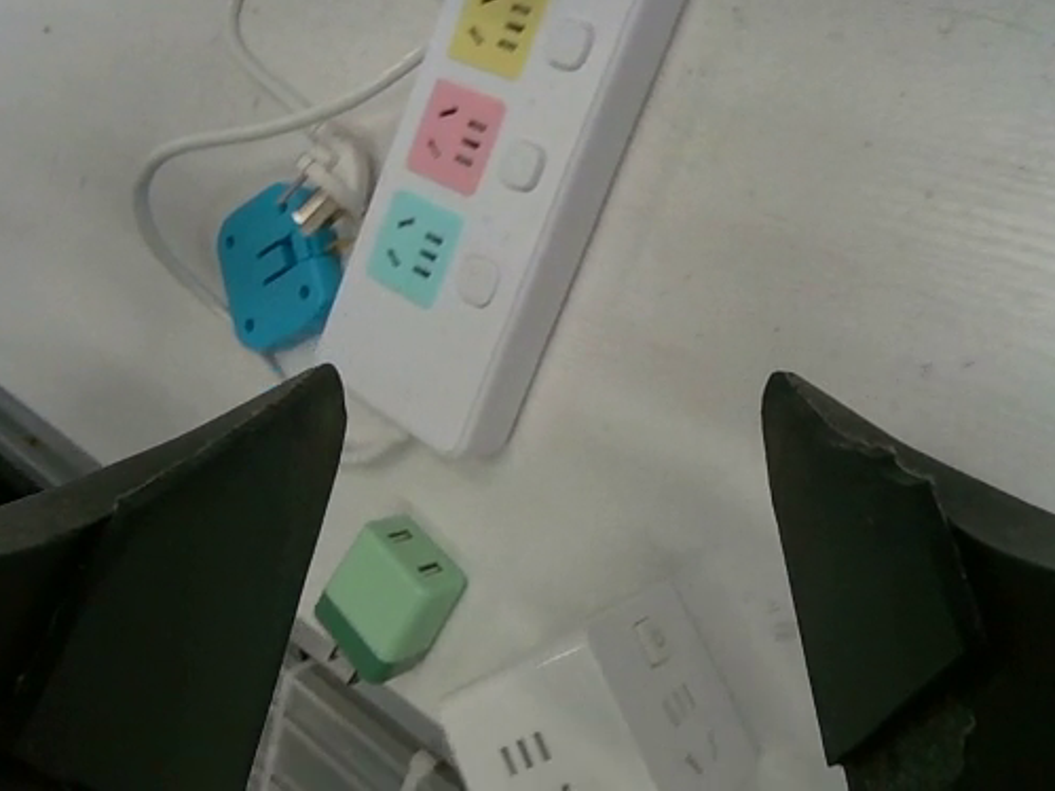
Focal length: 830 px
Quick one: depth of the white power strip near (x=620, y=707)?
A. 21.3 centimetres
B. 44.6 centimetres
A. 21.3 centimetres
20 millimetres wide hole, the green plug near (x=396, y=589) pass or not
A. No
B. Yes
A. No
